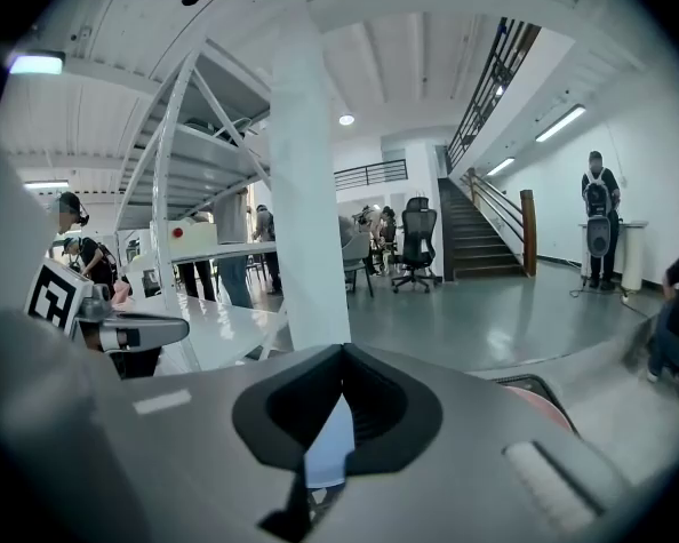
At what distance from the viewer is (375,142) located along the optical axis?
18.207 feet

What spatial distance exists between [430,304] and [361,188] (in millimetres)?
5507

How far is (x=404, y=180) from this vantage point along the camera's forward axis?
5369 millimetres

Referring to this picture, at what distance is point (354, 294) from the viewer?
225.6 cm

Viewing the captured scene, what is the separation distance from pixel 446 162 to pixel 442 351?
663.6 cm

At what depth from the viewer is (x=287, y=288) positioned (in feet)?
2.444

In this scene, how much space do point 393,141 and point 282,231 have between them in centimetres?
698.2

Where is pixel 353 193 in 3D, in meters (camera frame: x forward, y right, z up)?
(6.038, 0.522, 2.899)

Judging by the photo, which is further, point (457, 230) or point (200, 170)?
point (457, 230)

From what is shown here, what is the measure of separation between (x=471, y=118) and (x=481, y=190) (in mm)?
1961

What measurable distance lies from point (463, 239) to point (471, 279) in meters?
0.975

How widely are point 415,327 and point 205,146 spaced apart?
165.6 cm

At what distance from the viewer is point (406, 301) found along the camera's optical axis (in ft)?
5.884

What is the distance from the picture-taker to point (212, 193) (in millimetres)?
976

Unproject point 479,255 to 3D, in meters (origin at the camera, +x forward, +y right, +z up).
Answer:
(2.299, 2.256, 0.229)

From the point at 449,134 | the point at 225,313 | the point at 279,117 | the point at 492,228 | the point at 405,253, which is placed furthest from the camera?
the point at 449,134

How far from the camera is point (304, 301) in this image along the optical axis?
73.3cm

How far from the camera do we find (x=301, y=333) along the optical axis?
77.1 cm

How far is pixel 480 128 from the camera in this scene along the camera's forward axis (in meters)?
2.350

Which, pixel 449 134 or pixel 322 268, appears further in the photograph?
pixel 449 134

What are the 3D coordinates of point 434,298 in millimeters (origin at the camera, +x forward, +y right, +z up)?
(1734, 1042, -312)

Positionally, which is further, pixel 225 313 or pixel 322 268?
pixel 225 313

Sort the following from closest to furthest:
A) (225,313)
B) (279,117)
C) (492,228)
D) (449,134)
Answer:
1. (279,117)
2. (225,313)
3. (492,228)
4. (449,134)
